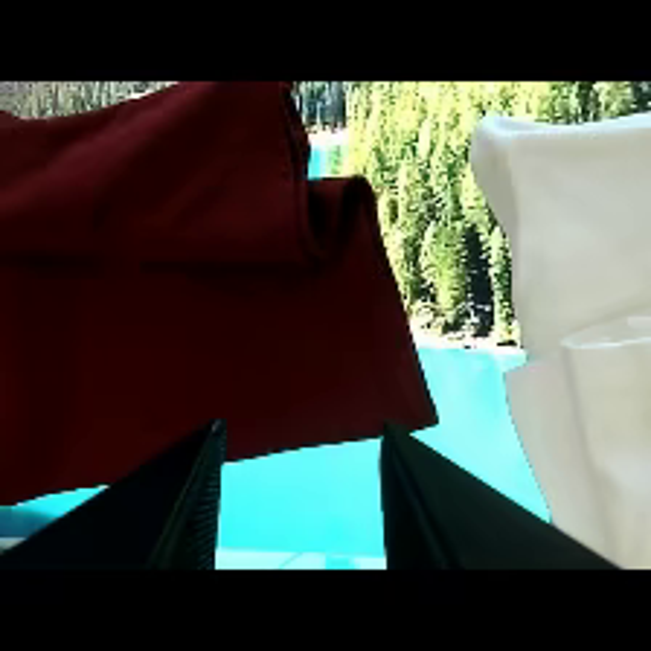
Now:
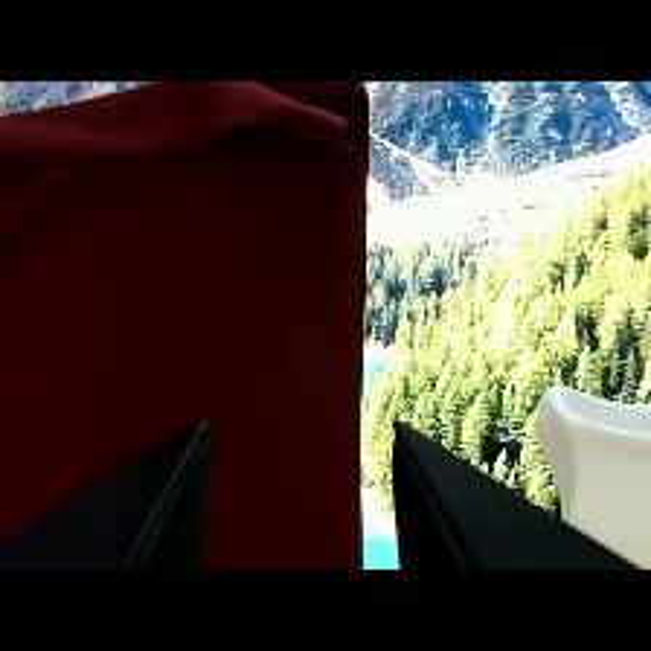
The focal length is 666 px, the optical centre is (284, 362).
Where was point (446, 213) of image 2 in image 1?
out of view
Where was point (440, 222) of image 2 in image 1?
out of view
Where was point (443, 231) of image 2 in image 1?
out of view
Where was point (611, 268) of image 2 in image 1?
out of view
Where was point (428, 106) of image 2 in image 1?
out of view
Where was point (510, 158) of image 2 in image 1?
out of view
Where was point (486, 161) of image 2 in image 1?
out of view
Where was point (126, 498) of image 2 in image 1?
on the gripper
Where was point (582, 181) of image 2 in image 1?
out of view
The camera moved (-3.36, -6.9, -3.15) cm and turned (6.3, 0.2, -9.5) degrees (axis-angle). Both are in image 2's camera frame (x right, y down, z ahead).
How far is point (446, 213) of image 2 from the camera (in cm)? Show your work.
Same point in image 1: out of view, so can't triangulate
Depth by eye ≈ 43.3 cm
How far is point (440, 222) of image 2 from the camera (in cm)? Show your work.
Same point in image 1: out of view, so can't triangulate
Depth by eye ≈ 43.4 cm
